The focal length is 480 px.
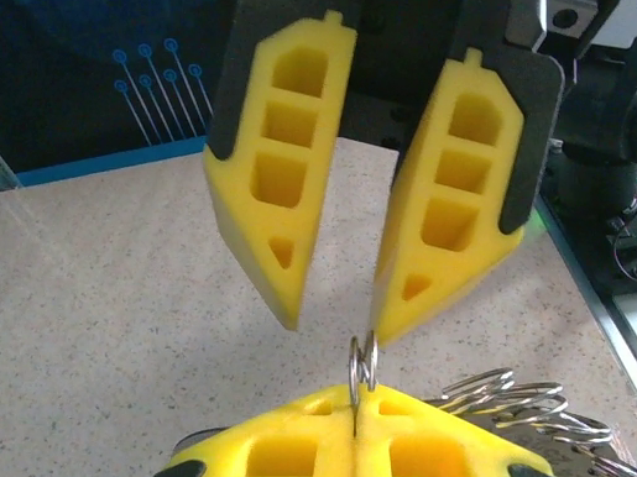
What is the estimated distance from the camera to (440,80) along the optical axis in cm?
9.9

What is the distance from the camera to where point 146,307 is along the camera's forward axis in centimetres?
46.3

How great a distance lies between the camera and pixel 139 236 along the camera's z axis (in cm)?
55.6

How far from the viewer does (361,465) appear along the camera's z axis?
6.3 cm

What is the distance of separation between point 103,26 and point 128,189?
214 mm

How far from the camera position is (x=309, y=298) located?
1.381ft

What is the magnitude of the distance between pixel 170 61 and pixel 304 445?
0.681m

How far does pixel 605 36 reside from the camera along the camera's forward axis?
309 millimetres

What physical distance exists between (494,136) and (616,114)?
0.889ft

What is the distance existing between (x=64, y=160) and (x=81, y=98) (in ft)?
0.383

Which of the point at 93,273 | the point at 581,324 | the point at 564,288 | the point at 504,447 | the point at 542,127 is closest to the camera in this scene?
the point at 504,447

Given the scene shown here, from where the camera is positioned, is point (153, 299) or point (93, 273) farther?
point (93, 273)

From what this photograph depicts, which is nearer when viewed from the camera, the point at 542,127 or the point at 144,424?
the point at 542,127

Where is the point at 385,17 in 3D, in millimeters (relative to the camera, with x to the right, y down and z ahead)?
(17, -55, 119)

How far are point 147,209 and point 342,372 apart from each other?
0.354 m

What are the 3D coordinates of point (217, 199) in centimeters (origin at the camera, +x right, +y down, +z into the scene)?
(-2.1, -0.8, 10.1)

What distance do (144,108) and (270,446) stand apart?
71.7 cm

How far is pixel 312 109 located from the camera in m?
0.098

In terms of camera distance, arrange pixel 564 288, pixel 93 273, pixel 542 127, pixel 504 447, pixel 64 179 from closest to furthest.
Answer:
pixel 504 447, pixel 542 127, pixel 564 288, pixel 93 273, pixel 64 179

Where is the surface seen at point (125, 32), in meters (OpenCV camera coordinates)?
(-0.252, -0.269, 0.640)

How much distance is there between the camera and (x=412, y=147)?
0.120 metres

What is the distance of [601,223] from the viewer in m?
0.388

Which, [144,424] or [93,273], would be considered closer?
[144,424]
